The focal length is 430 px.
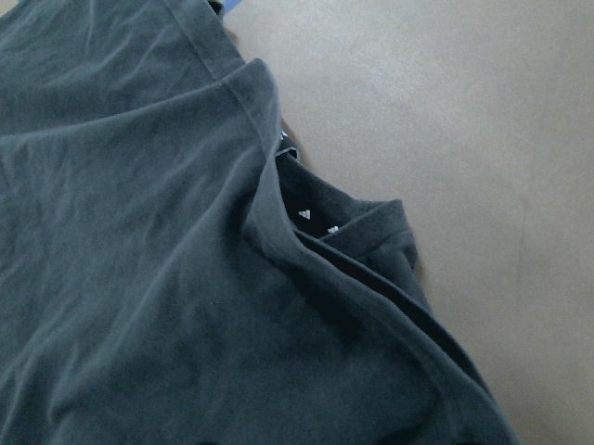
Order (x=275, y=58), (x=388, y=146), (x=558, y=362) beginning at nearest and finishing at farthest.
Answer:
(x=558, y=362)
(x=388, y=146)
(x=275, y=58)

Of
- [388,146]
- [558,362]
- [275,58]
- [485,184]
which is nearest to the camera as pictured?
[558,362]

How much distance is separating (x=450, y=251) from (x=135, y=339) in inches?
5.66

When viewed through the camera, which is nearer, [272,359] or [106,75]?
[272,359]

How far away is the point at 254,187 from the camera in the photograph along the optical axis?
185 mm

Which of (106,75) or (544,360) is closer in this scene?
(544,360)

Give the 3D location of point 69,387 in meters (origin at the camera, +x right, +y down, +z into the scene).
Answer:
(-0.113, 0.082, 0.211)

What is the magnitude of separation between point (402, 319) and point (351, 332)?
2.3 centimetres

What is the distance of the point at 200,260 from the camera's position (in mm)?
176

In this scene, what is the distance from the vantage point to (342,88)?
0.752 feet

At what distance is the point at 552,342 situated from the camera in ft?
0.537

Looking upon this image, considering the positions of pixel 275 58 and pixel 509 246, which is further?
pixel 275 58

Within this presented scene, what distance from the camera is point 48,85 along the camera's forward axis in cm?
28.5

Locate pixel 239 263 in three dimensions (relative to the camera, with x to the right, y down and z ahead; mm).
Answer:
(-23, 17, 172)

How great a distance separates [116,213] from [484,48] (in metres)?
0.206

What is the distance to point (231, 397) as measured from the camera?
0.174 m

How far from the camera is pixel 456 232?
0.188 meters

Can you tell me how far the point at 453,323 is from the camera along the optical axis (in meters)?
0.178

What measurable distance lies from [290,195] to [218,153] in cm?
4.0

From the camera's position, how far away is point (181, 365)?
183mm

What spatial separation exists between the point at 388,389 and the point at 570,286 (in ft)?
0.275

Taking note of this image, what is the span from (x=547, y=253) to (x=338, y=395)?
101mm

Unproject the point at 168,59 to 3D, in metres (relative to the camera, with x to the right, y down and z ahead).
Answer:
(-0.076, -0.095, 0.251)
